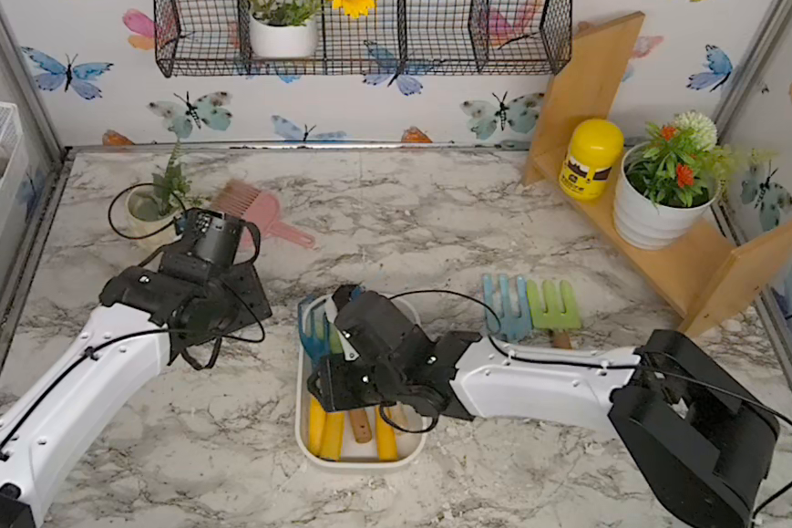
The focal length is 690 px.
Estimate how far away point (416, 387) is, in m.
0.68
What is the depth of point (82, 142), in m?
1.26
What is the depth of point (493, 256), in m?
1.09
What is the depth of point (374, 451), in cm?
88.2
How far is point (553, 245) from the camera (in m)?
1.11
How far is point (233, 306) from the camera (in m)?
0.73
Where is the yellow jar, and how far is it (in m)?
(596, 143), 0.995 m
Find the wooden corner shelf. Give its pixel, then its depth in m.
(695, 282), 0.956 m
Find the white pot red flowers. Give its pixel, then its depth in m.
(668, 178), 0.885 m
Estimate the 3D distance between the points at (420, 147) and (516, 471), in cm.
61.5
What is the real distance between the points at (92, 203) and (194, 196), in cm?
24.1
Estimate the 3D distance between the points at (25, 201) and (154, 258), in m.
0.67
